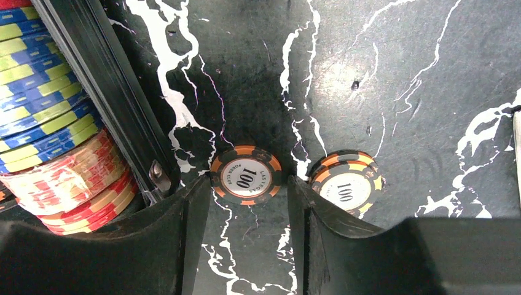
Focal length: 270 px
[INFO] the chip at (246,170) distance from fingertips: 0.4 in
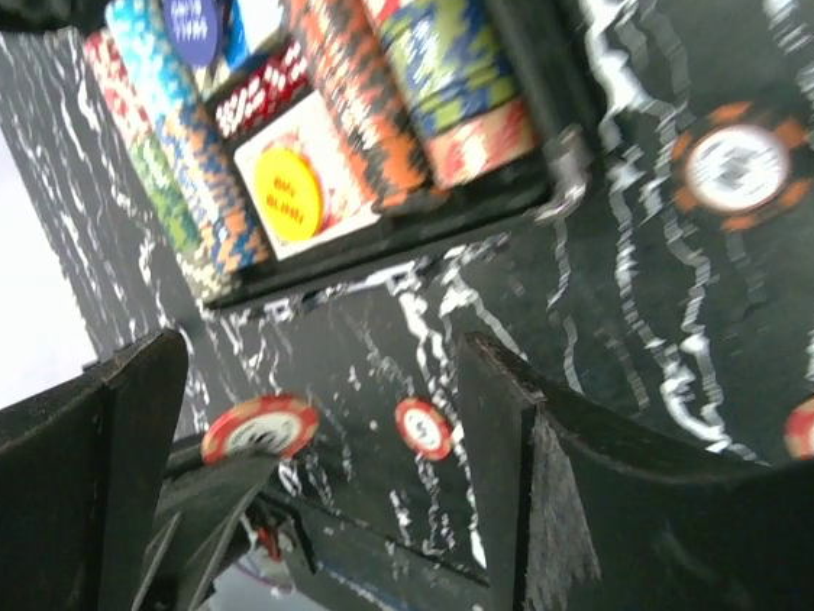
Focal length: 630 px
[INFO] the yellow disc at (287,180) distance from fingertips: 6.8 in
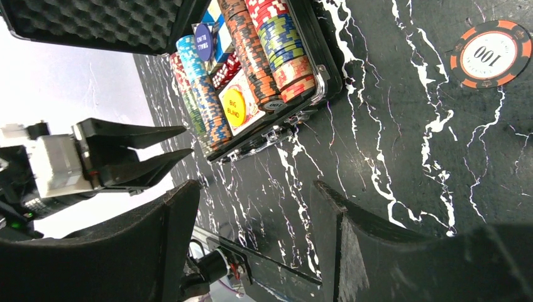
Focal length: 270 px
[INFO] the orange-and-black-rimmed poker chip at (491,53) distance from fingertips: 6.6 in
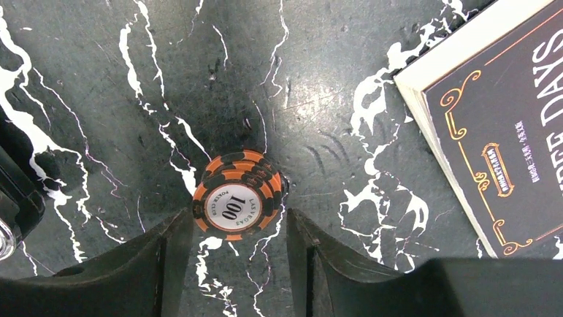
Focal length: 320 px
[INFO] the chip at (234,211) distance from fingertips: 0.3 in
